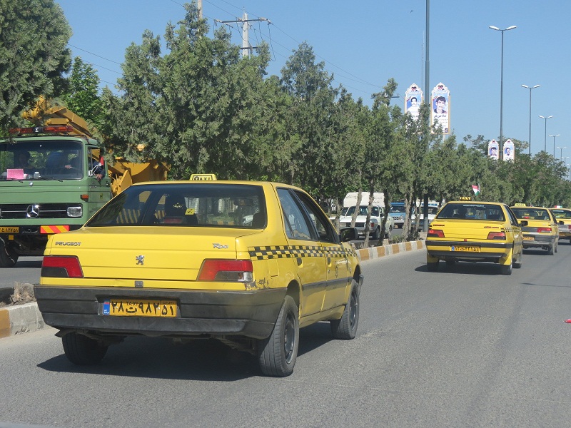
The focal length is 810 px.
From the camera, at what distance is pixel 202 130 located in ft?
59.7

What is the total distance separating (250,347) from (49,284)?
1.60 metres

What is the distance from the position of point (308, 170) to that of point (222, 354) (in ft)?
58.0

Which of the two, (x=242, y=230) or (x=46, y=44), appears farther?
(x=46, y=44)

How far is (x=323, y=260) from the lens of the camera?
7.48m

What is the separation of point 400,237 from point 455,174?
701cm

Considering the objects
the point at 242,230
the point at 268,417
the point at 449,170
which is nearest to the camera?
the point at 268,417

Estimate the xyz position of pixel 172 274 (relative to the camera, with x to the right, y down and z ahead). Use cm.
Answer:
(-81, 43, 586)

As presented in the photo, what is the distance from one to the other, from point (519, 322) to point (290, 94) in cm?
1543

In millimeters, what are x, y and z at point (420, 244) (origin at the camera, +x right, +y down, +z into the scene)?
(5045, 1137, 30531)

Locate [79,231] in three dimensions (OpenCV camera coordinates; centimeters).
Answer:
(-161, 14, 636)

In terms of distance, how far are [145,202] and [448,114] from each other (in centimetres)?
7458

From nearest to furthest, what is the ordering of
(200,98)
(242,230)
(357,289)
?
(242,230), (357,289), (200,98)

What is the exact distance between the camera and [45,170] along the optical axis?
15.6 m

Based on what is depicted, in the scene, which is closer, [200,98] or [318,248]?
[318,248]

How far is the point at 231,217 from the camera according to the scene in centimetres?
661

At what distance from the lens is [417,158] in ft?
101

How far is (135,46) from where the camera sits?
19500 millimetres

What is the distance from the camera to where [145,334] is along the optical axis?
595 centimetres

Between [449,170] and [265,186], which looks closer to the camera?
[265,186]

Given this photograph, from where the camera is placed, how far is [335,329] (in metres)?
8.49

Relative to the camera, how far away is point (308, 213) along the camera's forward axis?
7.70 meters

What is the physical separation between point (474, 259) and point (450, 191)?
20.3 m
